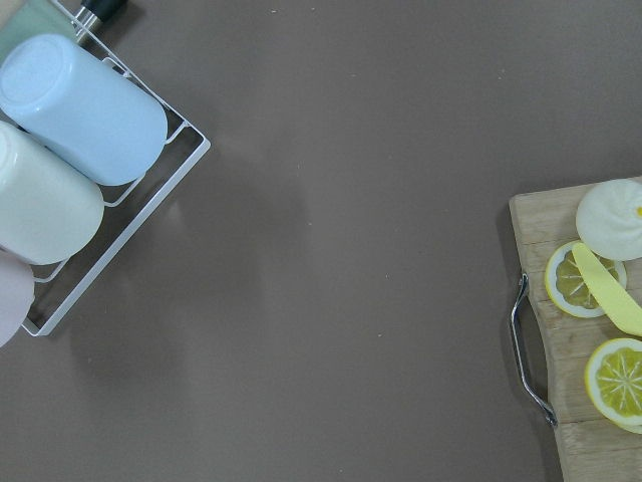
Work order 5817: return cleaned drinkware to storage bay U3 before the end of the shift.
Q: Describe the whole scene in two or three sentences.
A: A plain grey-brown surface is seen from above, with its middle left empty. At the upper left, pastel cups lie on their sides in a white wire rack. On the right, a wooden board with a metal handle holds lemon slices, a yellow utensil and a round white item that looks like a bun.
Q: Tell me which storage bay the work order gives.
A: The work order gives storage bay U3.
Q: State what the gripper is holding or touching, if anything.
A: No gripper is visible in the photo, and nothing is seen being held.
Q: For this image, is point (228, 454) less than 30 inches away from the camera? Return a boolean.
A: true
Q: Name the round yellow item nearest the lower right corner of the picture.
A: A lemon slice
Q: What's the depth to the rack at (143, 215)? I need it in inches. Digits only.
A: 16.0
Q: Looking at this photo, what's the depth of point (204, 443)? I need it in inches. Digits only.
A: 14.5
